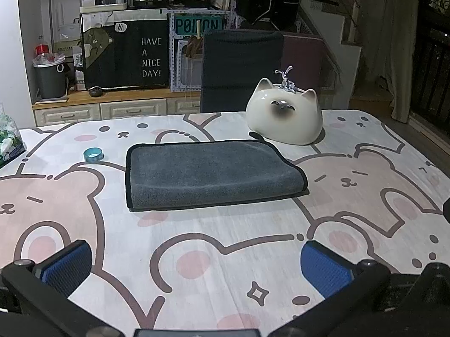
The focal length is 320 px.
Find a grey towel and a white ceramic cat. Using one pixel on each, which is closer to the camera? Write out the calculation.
Grey towel: pixel (167, 176), depth ≈ 53.5 cm
White ceramic cat: pixel (282, 113), depth ≈ 64.3 cm
Depths: 53.5 < 64.3
Closer to the camera: grey towel
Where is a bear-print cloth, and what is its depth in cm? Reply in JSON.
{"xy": [217, 266], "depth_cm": 39.8}
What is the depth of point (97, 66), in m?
2.107
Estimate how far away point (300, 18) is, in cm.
205.3
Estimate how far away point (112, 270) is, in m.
0.386
